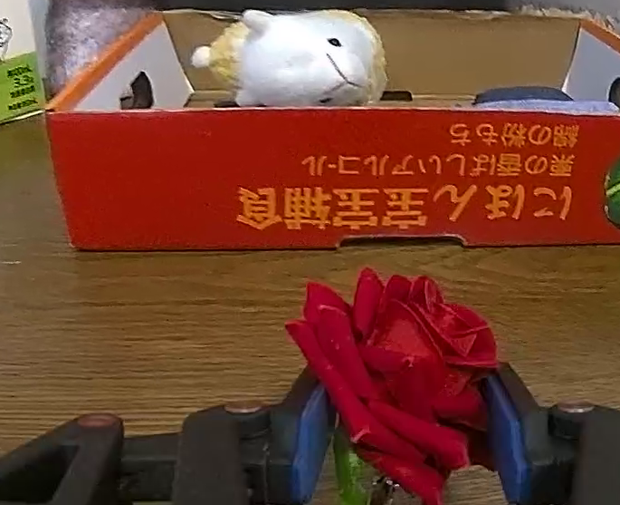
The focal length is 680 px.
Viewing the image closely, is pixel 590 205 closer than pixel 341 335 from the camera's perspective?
No

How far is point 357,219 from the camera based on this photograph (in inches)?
11.98

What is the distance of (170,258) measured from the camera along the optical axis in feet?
1.02

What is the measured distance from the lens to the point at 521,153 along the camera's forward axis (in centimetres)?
28.3

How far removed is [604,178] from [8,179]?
34.5 cm

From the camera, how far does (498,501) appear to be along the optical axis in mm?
189

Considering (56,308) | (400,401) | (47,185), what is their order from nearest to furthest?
(400,401) < (56,308) < (47,185)

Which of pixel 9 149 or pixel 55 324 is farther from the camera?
pixel 9 149

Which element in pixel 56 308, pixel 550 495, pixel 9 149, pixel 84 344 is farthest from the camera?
pixel 9 149

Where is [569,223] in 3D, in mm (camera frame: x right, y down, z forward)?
(123, -13, 303)

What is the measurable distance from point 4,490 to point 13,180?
13.75 inches

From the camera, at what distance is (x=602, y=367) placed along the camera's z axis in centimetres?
23.6

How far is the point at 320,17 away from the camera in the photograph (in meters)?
0.32

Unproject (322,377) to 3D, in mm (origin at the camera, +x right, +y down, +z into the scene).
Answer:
(2, 25, 132)

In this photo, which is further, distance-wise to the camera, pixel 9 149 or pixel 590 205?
pixel 9 149

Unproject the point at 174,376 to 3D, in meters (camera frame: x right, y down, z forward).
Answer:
(-0.051, 0.046, 0.244)

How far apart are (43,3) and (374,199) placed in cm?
37.0

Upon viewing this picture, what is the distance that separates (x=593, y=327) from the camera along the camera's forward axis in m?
0.26

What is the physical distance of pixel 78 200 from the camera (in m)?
0.30

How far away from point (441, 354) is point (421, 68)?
15.34 inches

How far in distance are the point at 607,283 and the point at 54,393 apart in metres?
0.24

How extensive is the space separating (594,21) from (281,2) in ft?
0.76

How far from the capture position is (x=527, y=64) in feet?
1.58
